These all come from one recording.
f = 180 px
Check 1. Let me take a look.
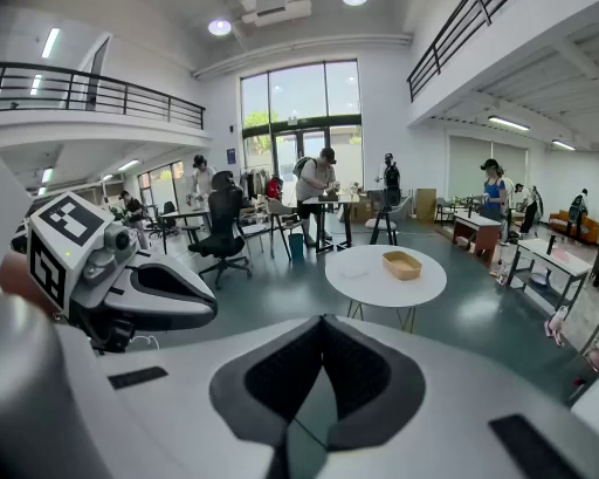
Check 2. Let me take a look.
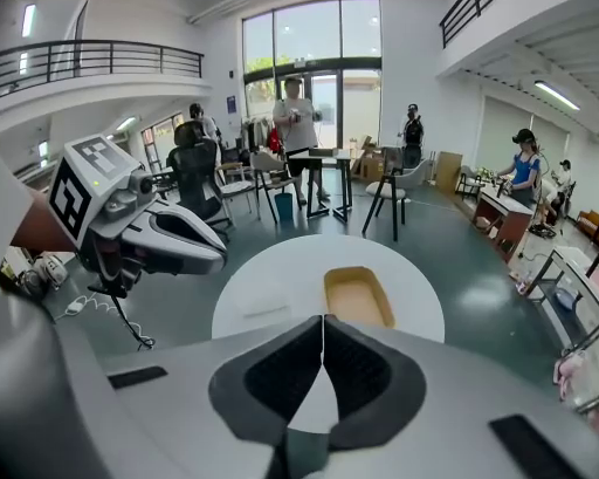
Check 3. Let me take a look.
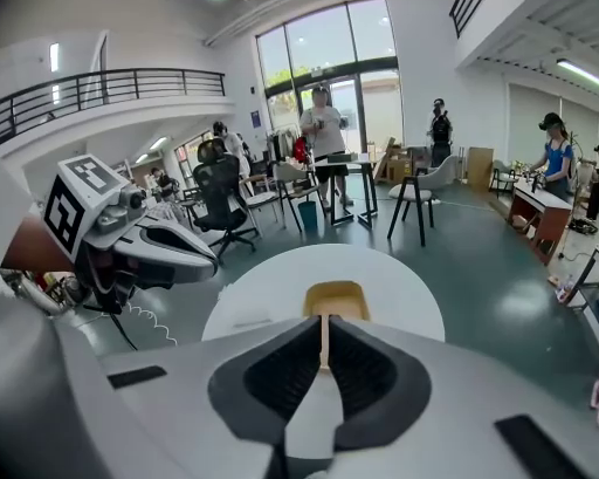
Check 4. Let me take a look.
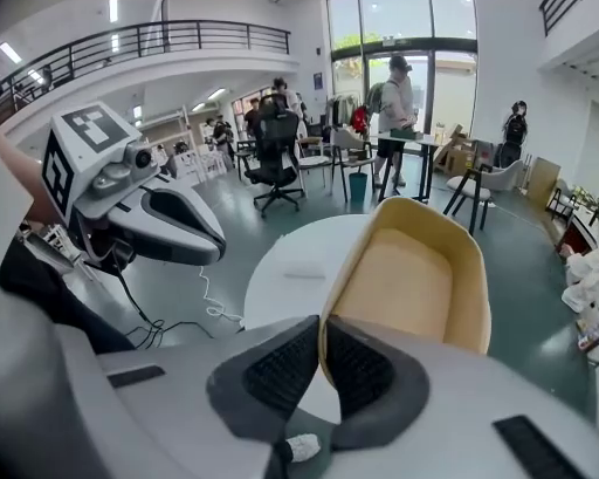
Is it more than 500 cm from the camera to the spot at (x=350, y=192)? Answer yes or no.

No.

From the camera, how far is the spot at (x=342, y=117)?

Roughly 364 cm from the viewpoint.

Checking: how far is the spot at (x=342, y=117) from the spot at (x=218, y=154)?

330 cm or so.

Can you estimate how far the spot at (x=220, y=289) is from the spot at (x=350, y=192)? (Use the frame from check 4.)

roughly 169 cm

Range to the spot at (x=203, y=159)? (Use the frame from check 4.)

About 391 cm.

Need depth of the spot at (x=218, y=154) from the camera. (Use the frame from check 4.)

Depth: 419 cm.

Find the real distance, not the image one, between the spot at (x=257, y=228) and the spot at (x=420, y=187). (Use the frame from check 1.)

Best guess: 436 cm.

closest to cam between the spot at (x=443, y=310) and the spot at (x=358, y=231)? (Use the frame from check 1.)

The spot at (x=443, y=310) is the nearer one.

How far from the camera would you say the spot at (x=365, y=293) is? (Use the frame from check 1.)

I'd estimate 55 cm.

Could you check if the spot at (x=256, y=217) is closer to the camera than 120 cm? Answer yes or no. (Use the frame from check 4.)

No.

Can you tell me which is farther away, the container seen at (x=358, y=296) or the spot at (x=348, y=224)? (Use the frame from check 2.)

Probably the spot at (x=348, y=224).

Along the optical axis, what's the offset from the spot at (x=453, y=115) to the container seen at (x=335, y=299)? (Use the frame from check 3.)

-195 cm, approximately.

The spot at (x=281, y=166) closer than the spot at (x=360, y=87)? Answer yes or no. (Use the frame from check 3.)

Yes.

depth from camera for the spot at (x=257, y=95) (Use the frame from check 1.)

Maybe 436 cm.

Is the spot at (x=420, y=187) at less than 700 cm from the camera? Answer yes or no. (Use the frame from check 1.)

Yes.

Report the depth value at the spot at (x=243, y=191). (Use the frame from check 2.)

Looks like 193 cm.

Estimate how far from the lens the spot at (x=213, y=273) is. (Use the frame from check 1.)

About 220 cm.

